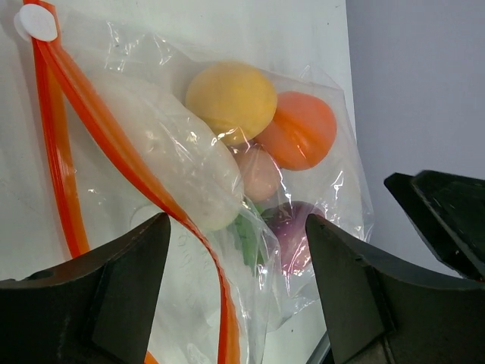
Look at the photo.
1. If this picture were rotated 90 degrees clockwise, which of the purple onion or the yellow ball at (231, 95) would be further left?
The purple onion
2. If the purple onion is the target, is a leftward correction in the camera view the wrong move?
Yes
